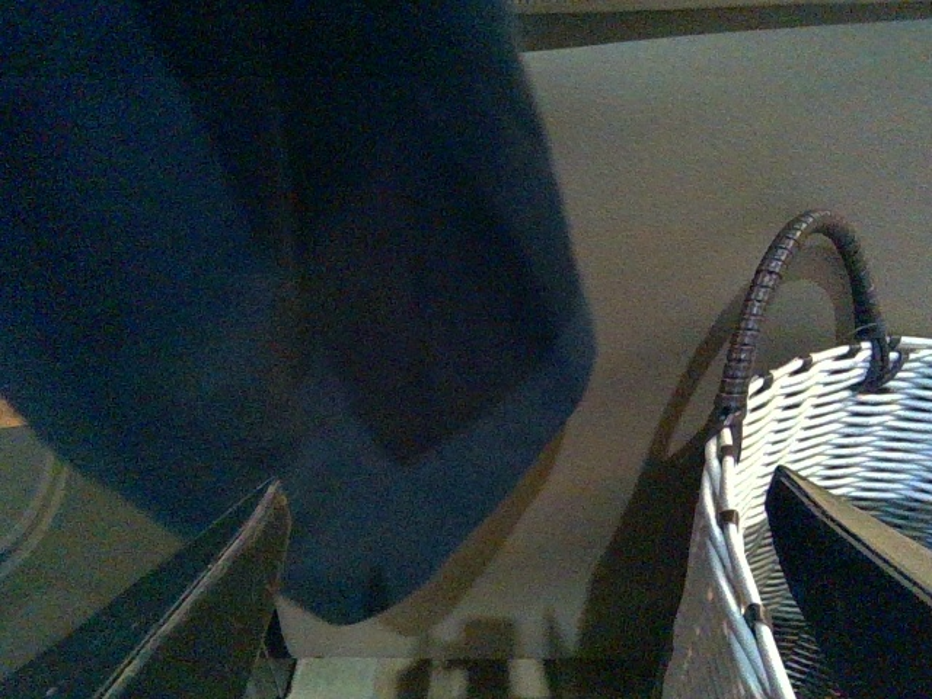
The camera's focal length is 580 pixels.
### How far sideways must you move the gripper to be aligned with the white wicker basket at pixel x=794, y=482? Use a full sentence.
Centering the tool tip on the white wicker basket at pixel x=794, y=482 calls for a sideways translation of 0.044 meters right.

